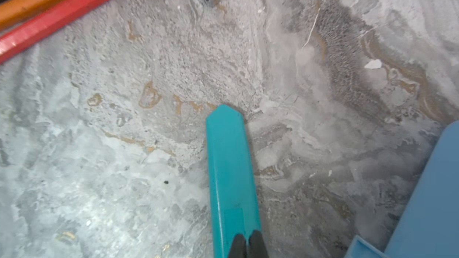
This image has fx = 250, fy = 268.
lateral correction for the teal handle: 0.5 cm left.
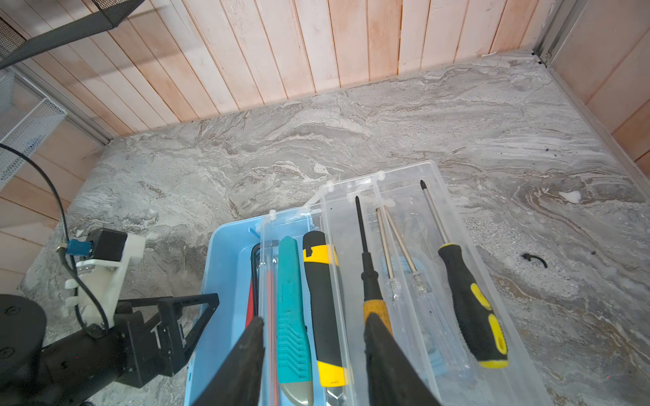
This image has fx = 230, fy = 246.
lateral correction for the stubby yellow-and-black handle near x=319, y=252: 1.4 cm right.
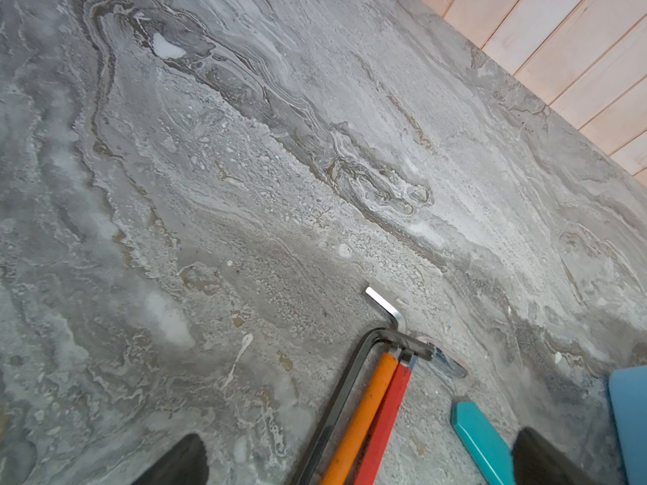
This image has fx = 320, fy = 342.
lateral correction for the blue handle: 8.6 cm right.
